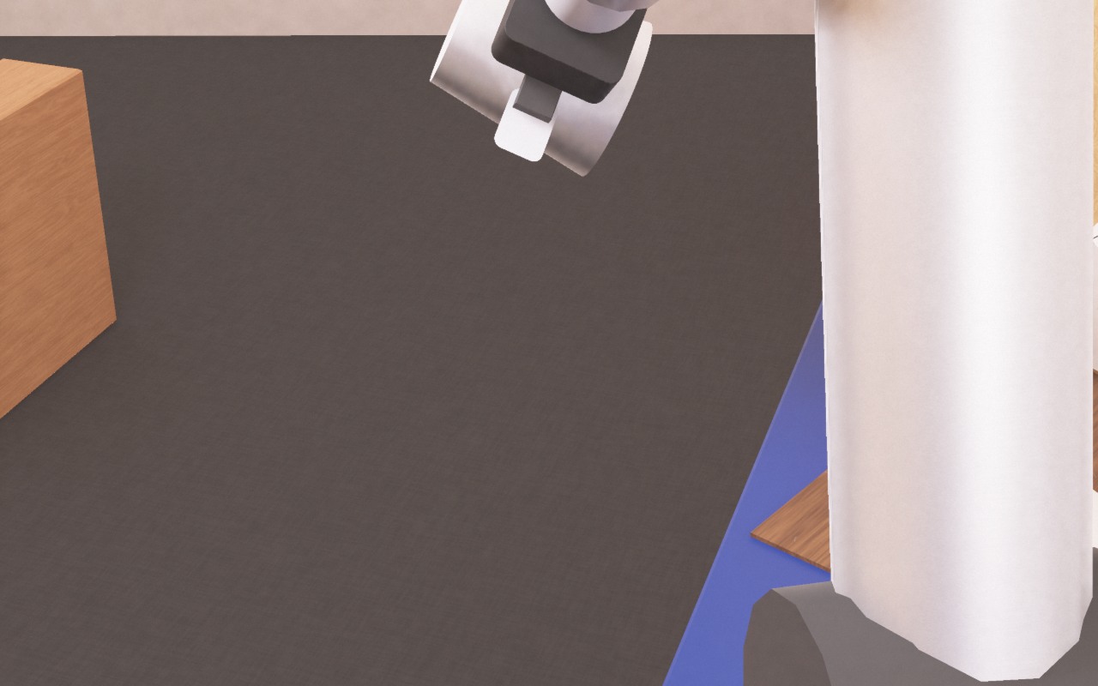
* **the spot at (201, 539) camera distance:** 2.31 m
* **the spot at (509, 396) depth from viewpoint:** 2.64 m
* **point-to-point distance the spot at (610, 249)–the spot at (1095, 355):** 2.20 m
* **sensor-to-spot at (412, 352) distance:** 2.76 m
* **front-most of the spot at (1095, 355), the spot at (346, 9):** The spot at (1095, 355)
